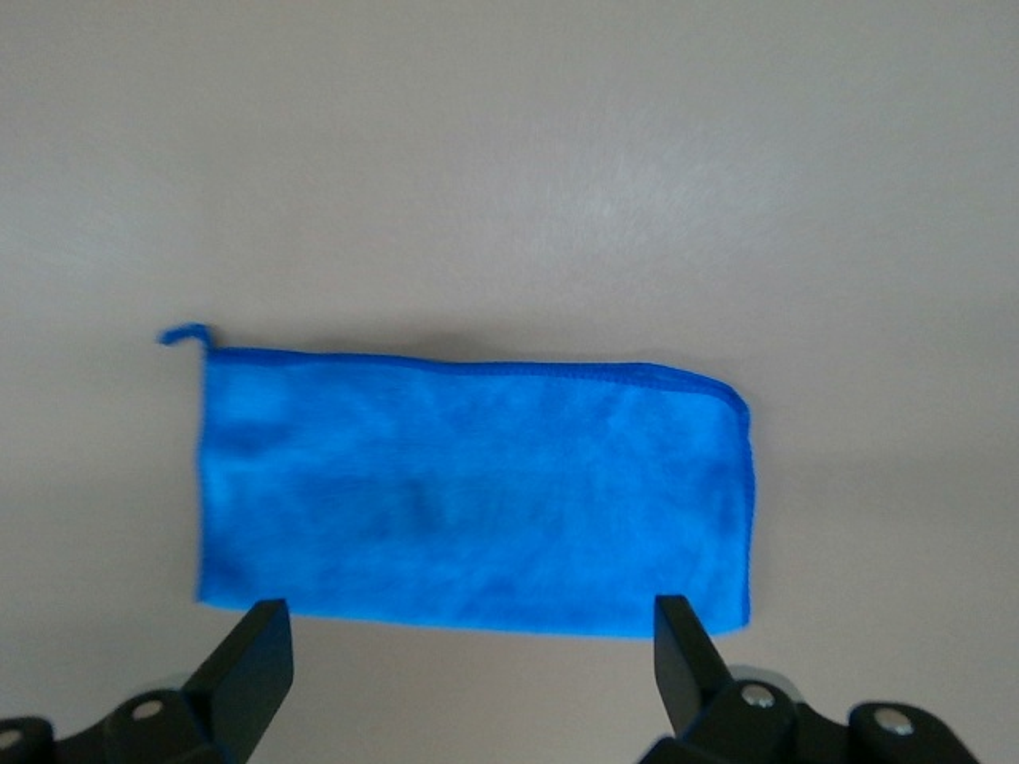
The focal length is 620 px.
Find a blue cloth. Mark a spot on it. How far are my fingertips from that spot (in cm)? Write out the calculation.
Where the fingertips would meet: pixel (472, 608), depth ≈ 16.4 cm
Blue cloth: pixel (507, 497), depth ≈ 32.2 cm
Ahead = object depth - fingertip depth = 32.2 - 16.4 = 15.8 cm
Right of the fingertips ≈ 0.8 cm
Down from the fingertips ≈ -0.1 cm
Straight-line distance = √(ahead² + right² + down²) = √(15.8² + 0.8² + (-0.1)²) = 15.8 cm
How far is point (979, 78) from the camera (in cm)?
28.8
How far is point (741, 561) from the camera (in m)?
0.32
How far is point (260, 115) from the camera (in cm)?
29.9
